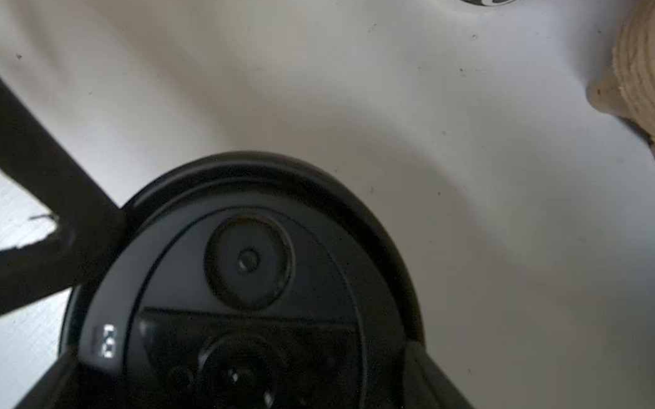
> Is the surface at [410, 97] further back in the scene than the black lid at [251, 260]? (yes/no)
Yes.
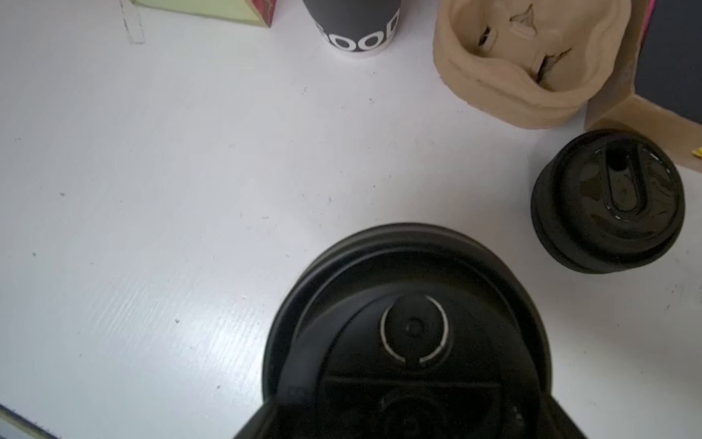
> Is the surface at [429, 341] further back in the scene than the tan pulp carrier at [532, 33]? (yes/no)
No.
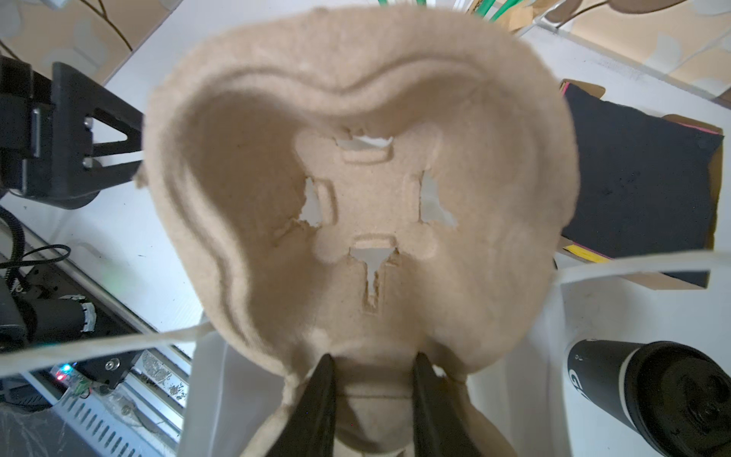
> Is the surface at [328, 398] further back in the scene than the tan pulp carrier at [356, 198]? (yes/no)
No.
